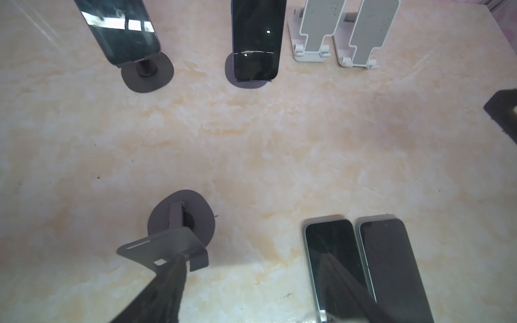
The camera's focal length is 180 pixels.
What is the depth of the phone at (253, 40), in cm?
25.3
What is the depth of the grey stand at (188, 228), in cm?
20.3
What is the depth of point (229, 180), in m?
0.267
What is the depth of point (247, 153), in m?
0.283
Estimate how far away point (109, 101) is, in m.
0.289
